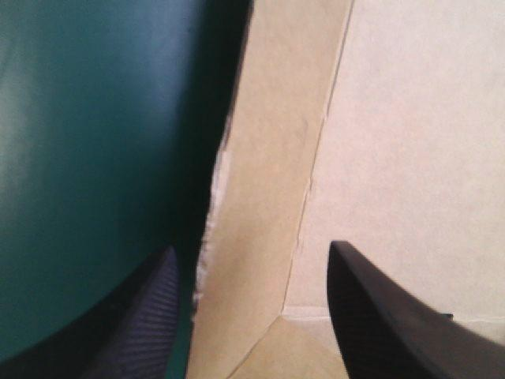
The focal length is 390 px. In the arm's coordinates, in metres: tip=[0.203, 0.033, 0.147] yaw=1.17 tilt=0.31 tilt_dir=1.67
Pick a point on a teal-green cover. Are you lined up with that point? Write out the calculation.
Teal-green cover: at (79, 118)
Spot straight below the gripper: (235, 243)
Offset right in the picture ≈ -0.055 m
Offset up in the picture ≈ 0.043 m
Picture right, in the arm's axes = (cos(yaw), sin(yaw)) = (cos(1.17), sin(1.17)) = (0.390, 0.921)
Picture up, in the arm's axes = (-sin(yaw), cos(yaw)) = (-0.921, 0.390)
Move = offset right × picture right + offset up × picture up = -0.055 × (0.390, 0.921) + 0.043 × (-0.921, 0.390) = (-0.061, -0.034) m
Target = tip + move = (0.203, 0.033) + (-0.061, -0.034) = (0.142, -0.001) m
Distance to move = √((-0.061)² + (-0.034)²) = 0.070 m
Lined up (within 0.02 m)? 0.070 ≥ 0.02, so no
